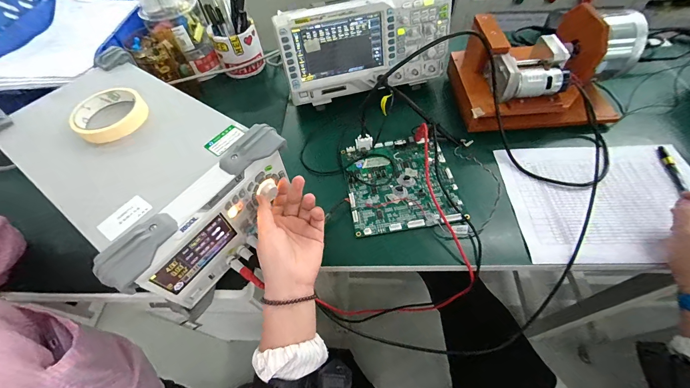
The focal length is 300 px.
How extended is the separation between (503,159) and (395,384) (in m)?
0.860

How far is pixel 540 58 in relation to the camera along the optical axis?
0.536 metres

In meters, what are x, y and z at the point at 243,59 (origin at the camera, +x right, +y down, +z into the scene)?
(-0.230, -0.307, 0.680)

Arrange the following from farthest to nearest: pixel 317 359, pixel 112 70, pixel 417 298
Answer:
pixel 417 298 > pixel 112 70 > pixel 317 359

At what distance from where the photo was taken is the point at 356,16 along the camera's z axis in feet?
1.706

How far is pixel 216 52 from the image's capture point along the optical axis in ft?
2.276

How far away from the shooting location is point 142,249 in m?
0.298

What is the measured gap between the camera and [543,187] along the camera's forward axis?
0.482 metres

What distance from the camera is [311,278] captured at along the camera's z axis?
1.151 ft

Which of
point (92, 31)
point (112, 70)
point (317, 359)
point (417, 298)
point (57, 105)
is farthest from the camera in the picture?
point (417, 298)

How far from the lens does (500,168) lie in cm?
51.1

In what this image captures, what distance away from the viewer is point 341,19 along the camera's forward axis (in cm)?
51.7

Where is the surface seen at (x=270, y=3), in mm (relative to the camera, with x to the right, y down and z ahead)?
(-364, -926, 1452)

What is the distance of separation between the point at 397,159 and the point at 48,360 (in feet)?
1.785

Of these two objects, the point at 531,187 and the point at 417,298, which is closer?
the point at 531,187

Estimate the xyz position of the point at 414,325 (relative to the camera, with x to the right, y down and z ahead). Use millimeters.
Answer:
(225, 424, 963)

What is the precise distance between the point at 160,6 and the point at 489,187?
28.85 inches

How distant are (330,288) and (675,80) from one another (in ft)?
3.073

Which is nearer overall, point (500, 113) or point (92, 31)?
point (500, 113)

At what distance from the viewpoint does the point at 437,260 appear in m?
0.439

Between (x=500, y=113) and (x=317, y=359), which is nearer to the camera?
(x=317, y=359)

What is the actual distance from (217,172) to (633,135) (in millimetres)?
687

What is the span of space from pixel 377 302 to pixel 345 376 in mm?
674
